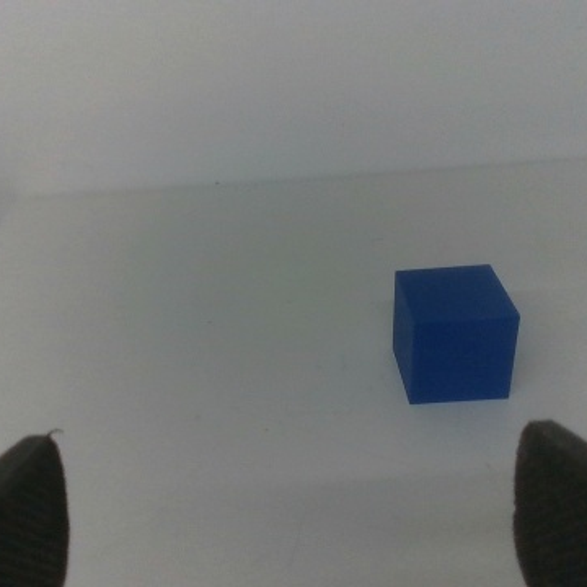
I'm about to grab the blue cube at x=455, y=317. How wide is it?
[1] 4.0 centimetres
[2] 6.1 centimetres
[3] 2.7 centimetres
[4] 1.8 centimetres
2
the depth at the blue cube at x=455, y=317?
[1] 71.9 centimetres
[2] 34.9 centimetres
2
